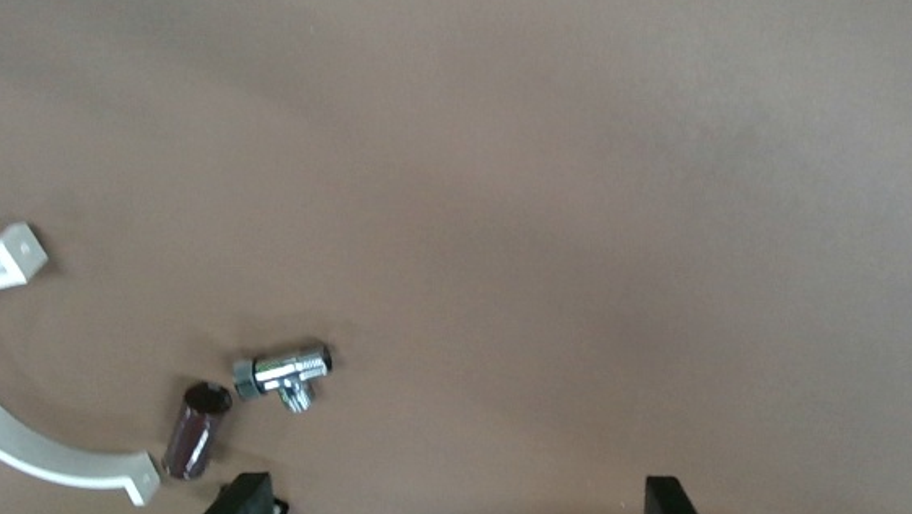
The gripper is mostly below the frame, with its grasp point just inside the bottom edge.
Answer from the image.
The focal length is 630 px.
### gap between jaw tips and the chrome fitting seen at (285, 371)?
25.4 centimeters

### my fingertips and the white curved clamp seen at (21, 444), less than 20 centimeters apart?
no

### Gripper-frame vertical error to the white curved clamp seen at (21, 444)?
7.3 centimeters down

